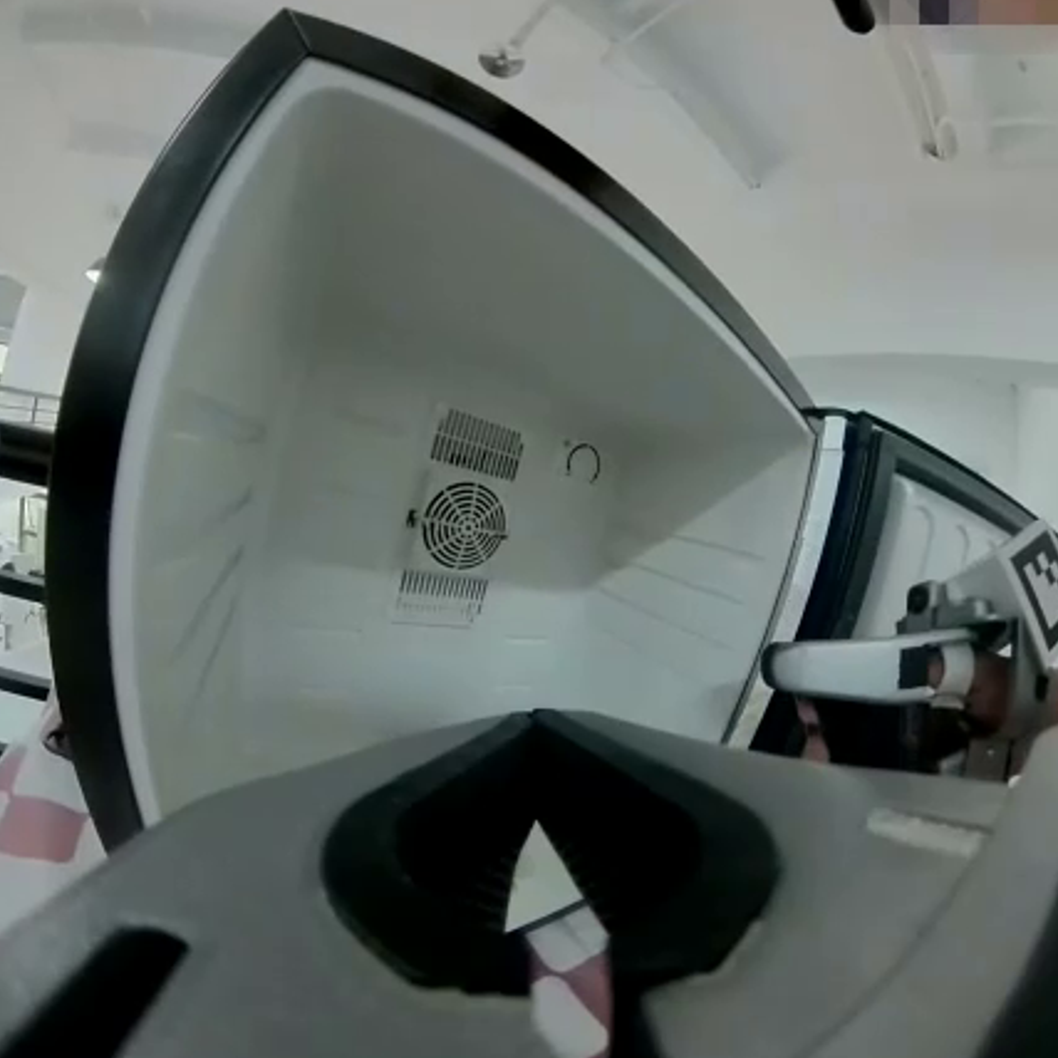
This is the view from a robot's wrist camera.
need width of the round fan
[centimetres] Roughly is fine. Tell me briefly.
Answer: It measures about 8 cm.
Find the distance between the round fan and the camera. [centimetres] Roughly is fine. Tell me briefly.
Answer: About 36 cm.
